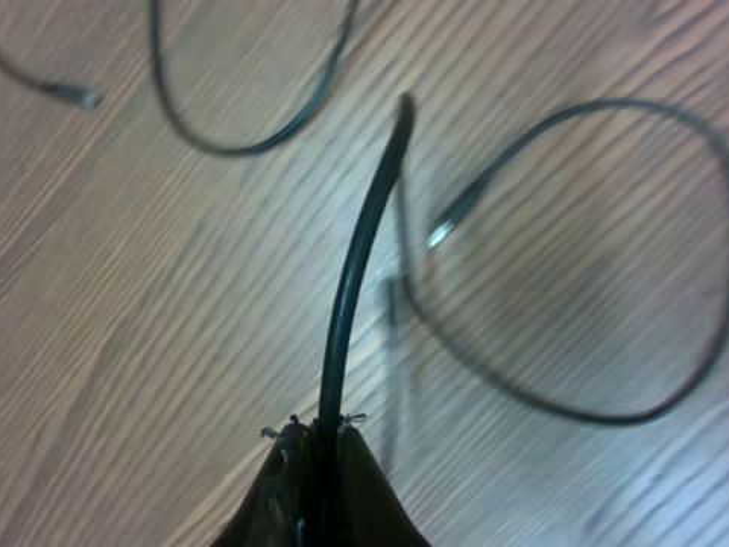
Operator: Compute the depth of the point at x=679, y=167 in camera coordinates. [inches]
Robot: 10.3in.
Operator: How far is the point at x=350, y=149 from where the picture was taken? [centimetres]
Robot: Around 28.6cm.
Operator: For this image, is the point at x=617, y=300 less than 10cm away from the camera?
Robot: no
